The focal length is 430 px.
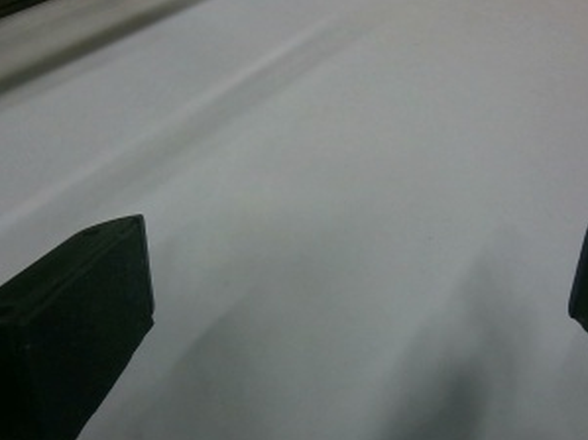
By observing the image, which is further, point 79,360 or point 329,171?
point 329,171

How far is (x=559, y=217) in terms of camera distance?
0.466ft

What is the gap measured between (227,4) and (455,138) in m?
0.124

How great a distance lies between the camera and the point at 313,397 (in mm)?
107

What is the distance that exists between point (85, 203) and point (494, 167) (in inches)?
5.52

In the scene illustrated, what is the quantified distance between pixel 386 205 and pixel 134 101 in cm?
10.1

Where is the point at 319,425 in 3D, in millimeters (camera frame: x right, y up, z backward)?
(6, -50, -104)

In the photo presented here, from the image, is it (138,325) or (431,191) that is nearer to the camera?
(138,325)

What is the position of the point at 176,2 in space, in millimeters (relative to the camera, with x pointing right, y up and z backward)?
(-54, 101, -200)

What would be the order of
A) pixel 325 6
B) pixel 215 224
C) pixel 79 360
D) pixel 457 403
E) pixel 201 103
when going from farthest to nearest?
1. pixel 325 6
2. pixel 201 103
3. pixel 215 224
4. pixel 457 403
5. pixel 79 360

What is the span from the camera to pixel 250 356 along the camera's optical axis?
112 mm

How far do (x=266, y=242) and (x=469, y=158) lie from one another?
8.3 cm

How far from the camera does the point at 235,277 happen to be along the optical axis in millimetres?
124

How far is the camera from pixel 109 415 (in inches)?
4.07

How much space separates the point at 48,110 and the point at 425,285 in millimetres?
144

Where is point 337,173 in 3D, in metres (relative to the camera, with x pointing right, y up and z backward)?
(0.015, 0.016, -0.147)

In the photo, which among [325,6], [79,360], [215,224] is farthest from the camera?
[325,6]

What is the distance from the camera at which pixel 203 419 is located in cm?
10.4

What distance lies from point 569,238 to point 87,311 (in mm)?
143

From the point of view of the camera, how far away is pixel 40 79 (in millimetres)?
166

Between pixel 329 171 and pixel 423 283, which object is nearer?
pixel 423 283

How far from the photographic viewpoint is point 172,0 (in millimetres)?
201

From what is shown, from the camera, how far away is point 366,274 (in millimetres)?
127
